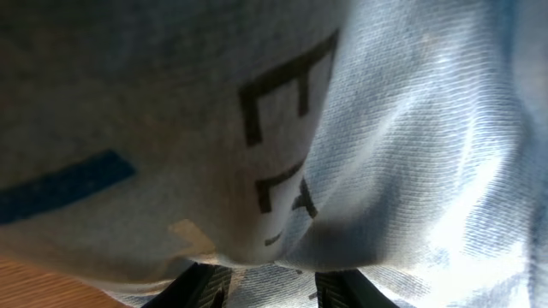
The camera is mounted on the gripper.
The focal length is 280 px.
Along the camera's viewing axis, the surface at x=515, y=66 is 69 mm out.
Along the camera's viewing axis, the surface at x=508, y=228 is 86 mm out.
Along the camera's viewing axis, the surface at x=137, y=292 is 90 mm out.
